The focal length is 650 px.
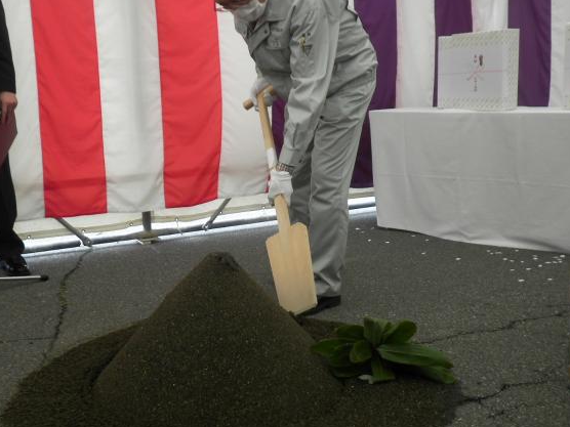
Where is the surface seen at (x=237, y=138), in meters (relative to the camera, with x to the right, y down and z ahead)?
(-0.25, -0.39, 3.41)

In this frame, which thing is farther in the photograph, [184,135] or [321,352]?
[184,135]

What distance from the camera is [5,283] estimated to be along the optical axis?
105 inches

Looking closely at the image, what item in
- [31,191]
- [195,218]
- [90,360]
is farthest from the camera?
[195,218]

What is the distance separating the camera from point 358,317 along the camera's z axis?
219 centimetres

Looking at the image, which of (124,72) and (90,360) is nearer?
(90,360)

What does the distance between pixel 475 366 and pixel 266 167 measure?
1932 millimetres

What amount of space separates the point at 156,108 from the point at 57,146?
0.51 metres

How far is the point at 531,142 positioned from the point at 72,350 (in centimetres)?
208

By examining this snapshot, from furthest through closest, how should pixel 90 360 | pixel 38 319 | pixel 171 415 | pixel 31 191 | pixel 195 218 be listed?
pixel 195 218
pixel 31 191
pixel 38 319
pixel 90 360
pixel 171 415

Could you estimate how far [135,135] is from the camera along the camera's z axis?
126 inches

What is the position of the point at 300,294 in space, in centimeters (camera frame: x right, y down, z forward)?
(5, 27, 218)

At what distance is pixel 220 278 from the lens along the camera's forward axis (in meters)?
1.57

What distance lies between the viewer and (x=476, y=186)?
311cm

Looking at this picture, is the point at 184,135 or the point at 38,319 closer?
the point at 38,319

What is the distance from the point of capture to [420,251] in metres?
3.03

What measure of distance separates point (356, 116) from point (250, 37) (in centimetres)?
46

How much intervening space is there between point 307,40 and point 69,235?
6.16 feet

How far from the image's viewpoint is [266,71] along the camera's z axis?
2377mm

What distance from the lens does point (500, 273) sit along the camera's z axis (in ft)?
8.67

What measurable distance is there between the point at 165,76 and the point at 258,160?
26.1 inches

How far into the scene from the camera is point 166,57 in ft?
10.5

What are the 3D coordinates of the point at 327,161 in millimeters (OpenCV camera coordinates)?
(147, -182, 2281)
